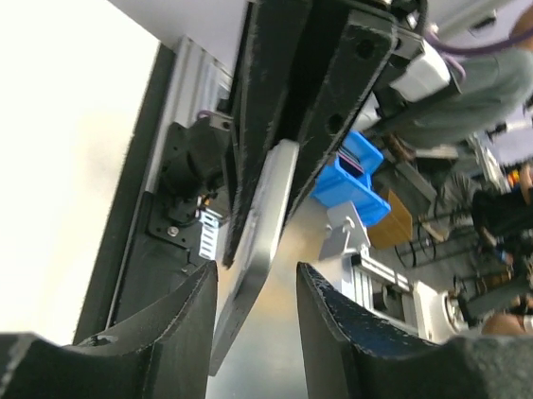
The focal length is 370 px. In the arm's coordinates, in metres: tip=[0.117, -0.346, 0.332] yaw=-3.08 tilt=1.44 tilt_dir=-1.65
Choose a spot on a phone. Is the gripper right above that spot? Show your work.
Phone: at (260, 231)
Going straight down, the gripper lands at: (14, 358)
Error right in the image ≈ -0.011 m (measured parallel to the ground, though from here the point appears right of the landing spot)
Error up in the image ≈ 0.009 m
Image right, in the arm's axes = (cos(yaw), sin(yaw)) = (cos(-3.08), sin(-3.08)) = (-0.998, -0.062)
Image up, in the arm's axes = (-sin(yaw), cos(yaw)) = (0.062, -0.998)
Move = error right × image right + error up × image up = -0.011 × (-0.998, -0.062) + 0.009 × (0.062, -0.998) = (0.012, -0.008) m
Target = tip + move = (0.117, -0.346) + (0.012, -0.008) = (0.129, -0.354) m
Distance to move = √(0.012² + (-0.008)²) = 0.014 m
Lined up (within 0.02 m)? 0.014 < 0.02, so yes
